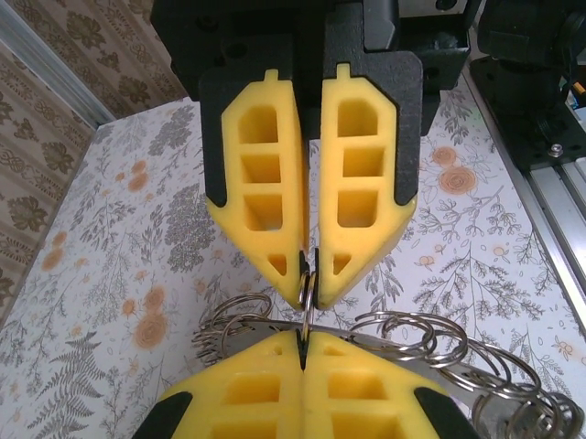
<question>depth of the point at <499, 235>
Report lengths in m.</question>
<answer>0.352</answer>
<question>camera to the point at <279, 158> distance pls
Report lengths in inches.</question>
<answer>3.8</answer>
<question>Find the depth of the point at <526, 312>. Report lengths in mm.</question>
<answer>306</answer>
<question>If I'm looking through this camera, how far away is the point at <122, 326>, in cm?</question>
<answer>44.7</answer>
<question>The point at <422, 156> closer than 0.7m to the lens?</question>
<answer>yep</answer>
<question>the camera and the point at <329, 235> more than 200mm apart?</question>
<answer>nope</answer>
